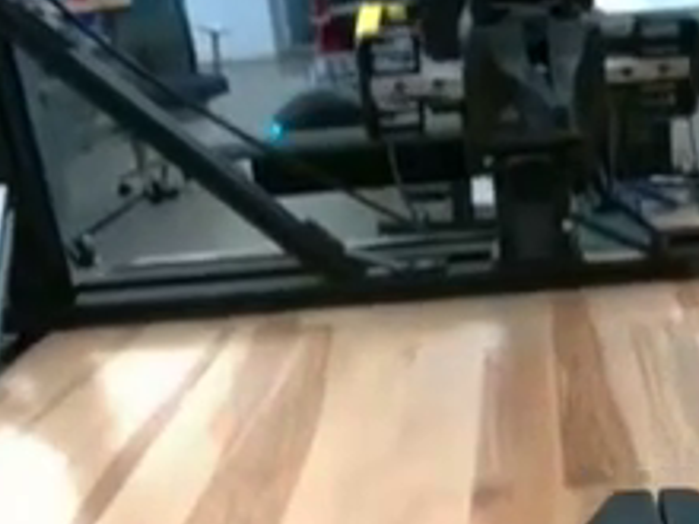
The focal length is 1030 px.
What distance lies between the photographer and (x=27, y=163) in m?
0.78

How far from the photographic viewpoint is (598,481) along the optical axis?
0.46m

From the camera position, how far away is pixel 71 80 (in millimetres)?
753

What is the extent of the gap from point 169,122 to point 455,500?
1.297ft

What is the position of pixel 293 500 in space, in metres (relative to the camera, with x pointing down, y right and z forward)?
(0.114, -0.024, 0.496)

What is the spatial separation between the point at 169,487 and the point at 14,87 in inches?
13.83

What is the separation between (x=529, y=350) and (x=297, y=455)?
17.2 centimetres

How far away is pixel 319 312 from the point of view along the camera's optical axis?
29.91 inches

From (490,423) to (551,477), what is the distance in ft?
0.24

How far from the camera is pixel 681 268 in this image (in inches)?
28.53

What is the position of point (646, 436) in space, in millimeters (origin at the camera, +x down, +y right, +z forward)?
(88, 150, 497)

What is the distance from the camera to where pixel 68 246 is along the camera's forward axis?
2.673ft

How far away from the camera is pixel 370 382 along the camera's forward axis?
2.041 ft

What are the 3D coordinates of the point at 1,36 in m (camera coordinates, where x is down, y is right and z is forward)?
(-0.145, -0.221, 0.750)

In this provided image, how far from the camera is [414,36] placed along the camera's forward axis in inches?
22.68

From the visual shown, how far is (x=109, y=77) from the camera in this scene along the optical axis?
76.2cm
